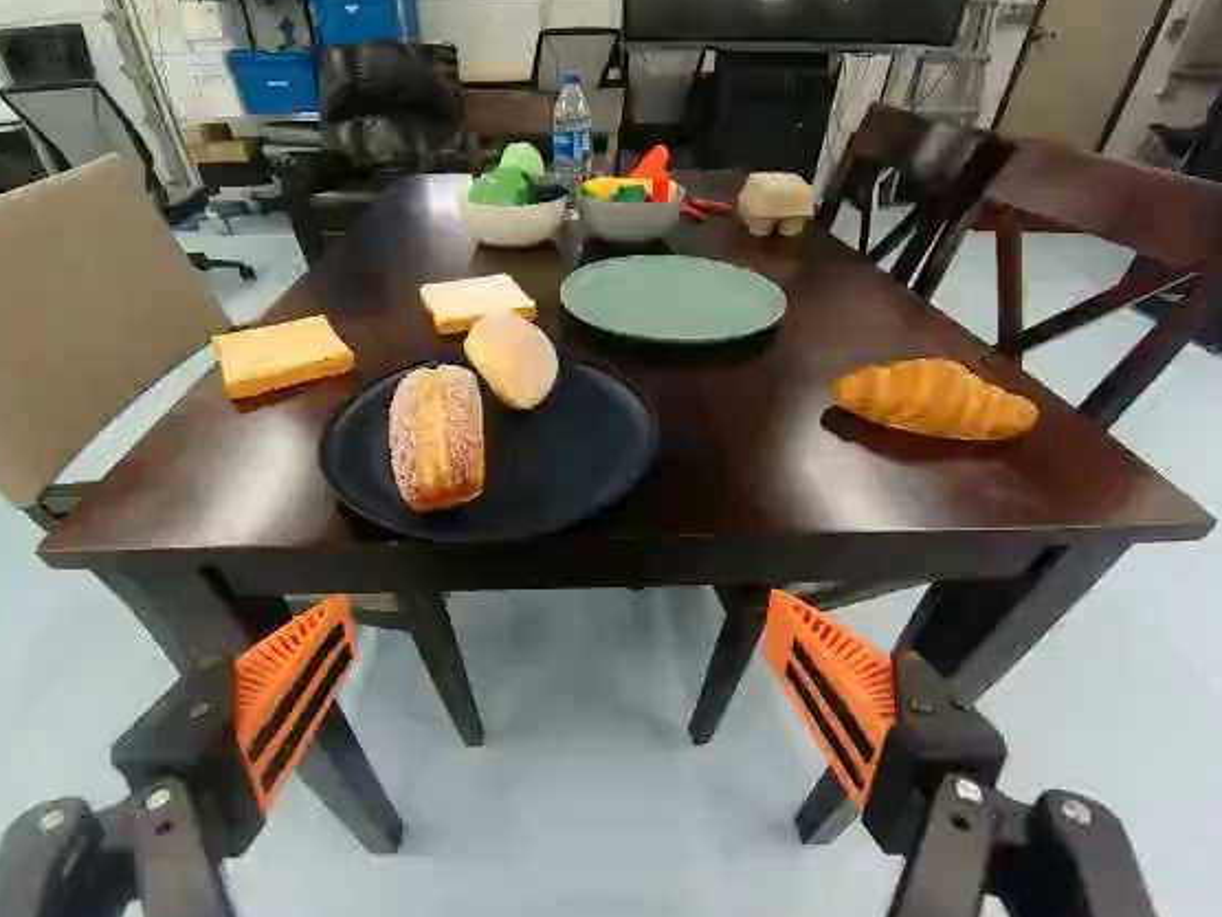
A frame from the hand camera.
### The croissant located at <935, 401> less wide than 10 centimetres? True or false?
True

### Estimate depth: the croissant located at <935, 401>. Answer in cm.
Roughly 37.3 centimetres.

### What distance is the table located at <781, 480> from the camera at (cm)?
Depth: 34.9 centimetres.

